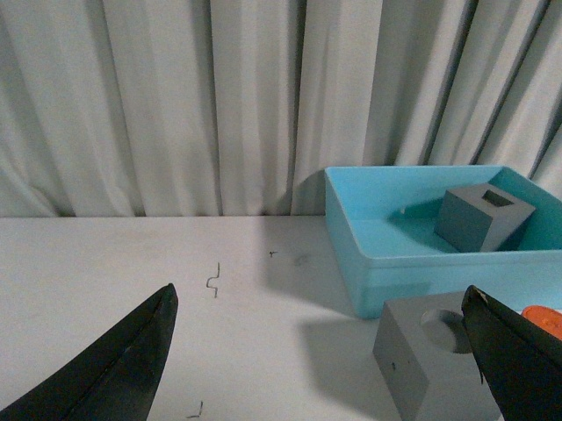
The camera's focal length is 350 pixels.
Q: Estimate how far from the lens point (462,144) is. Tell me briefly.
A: Maybe 0.570 metres.
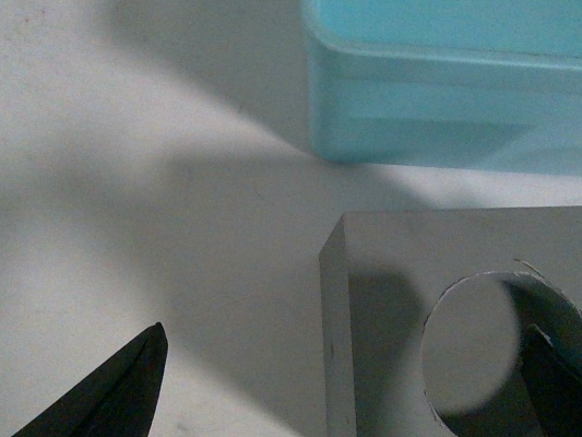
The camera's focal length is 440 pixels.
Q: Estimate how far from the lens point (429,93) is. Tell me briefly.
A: Maybe 0.133 metres.
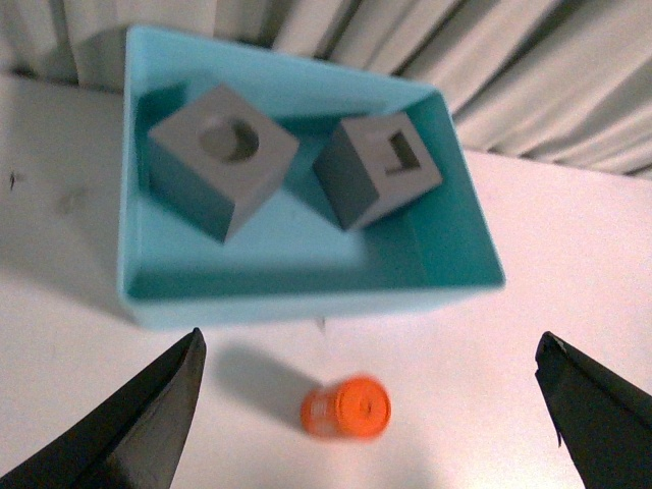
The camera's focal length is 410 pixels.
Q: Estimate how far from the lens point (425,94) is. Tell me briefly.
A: Maybe 0.439 metres.
